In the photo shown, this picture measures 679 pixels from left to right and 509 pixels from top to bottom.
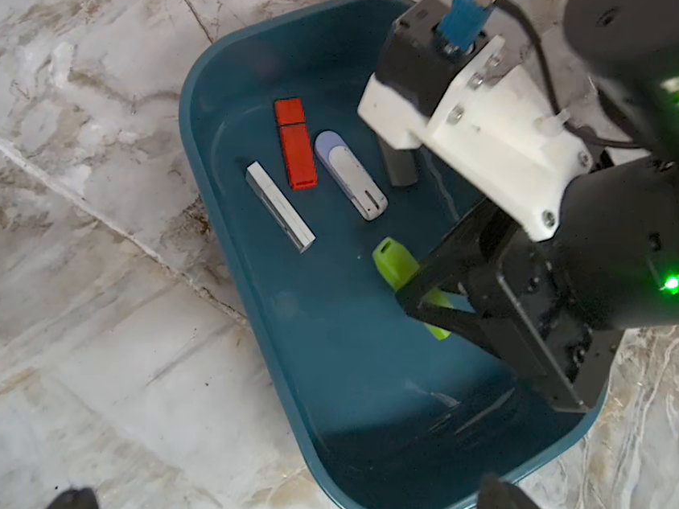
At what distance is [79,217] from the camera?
0.297 metres

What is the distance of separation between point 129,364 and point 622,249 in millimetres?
238

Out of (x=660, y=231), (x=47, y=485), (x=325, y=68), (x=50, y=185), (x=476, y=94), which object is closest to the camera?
(x=660, y=231)

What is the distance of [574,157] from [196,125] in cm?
18.1

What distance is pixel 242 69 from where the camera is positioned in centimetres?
29.7

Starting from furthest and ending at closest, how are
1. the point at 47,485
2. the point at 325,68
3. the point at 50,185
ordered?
the point at 325,68, the point at 50,185, the point at 47,485

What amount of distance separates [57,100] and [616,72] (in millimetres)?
300

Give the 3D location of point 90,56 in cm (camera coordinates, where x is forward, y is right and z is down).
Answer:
(31.4, -15.6, -11.6)

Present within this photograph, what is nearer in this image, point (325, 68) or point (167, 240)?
point (167, 240)

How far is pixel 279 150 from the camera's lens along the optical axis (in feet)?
1.069

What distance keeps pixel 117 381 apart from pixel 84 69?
17.6 cm

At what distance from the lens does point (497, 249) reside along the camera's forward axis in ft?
0.658

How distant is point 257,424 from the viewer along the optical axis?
301 mm

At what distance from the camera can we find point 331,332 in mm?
315

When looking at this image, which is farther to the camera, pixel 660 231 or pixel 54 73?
pixel 54 73

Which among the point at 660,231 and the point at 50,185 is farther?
the point at 50,185

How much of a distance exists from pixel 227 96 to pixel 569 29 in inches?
8.54

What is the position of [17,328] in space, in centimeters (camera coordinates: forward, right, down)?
(28.1, -17.5, 3.7)

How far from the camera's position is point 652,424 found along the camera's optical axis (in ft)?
1.163

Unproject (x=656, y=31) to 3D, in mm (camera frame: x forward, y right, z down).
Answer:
(112, 64, -43)

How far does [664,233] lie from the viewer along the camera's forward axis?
0.174 metres

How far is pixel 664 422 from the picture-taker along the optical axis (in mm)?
357

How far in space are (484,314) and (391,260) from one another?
104mm
